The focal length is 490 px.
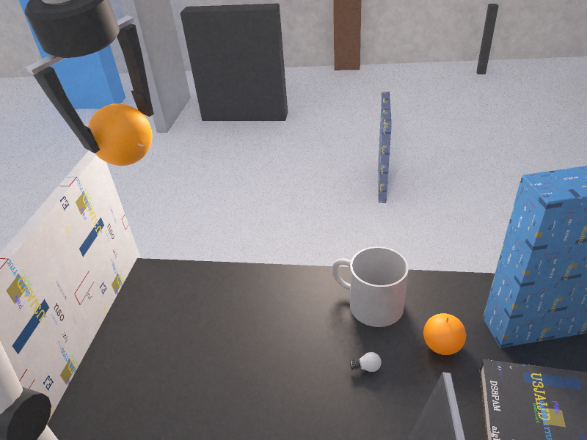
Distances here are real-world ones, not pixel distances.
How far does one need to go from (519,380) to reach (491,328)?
0.105 metres

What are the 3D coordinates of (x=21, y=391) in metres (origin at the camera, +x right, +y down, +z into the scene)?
(-0.285, 0.180, 0.508)

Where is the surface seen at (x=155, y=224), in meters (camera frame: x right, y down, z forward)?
(-0.623, 0.018, 2.187)

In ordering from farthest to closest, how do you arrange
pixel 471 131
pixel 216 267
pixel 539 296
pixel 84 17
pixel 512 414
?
pixel 471 131
pixel 216 267
pixel 539 296
pixel 512 414
pixel 84 17

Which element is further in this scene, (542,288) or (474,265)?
(474,265)

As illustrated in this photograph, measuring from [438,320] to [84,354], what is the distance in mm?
549

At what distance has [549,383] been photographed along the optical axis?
0.647 m

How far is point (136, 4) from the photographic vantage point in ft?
7.935

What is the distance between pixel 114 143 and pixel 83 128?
0.041m

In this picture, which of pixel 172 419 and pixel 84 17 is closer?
pixel 84 17

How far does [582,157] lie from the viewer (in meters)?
2.373

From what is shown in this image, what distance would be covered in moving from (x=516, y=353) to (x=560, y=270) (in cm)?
15.6

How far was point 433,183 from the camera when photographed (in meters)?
2.285

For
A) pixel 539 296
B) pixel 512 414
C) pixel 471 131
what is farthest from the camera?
pixel 471 131

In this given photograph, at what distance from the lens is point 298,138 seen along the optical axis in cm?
269.8

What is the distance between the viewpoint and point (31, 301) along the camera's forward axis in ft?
2.100

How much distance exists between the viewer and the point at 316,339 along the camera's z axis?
76.2cm

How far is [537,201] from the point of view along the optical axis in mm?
576

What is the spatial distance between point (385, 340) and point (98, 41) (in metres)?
0.565

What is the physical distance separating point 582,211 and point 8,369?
652 millimetres

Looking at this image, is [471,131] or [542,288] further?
[471,131]

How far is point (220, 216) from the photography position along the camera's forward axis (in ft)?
7.207

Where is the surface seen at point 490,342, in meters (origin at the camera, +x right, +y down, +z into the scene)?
(0.299, 0.186, 0.736)
